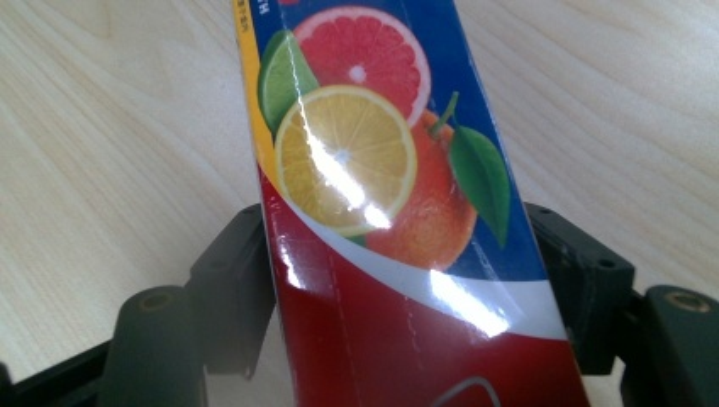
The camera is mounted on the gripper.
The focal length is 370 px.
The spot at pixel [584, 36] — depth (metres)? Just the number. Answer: 0.13
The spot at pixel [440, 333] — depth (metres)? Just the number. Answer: 0.05
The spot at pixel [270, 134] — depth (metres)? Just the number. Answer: 0.08
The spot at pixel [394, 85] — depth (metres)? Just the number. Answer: 0.07
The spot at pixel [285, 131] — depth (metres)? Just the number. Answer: 0.08
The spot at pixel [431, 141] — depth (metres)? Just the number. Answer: 0.07
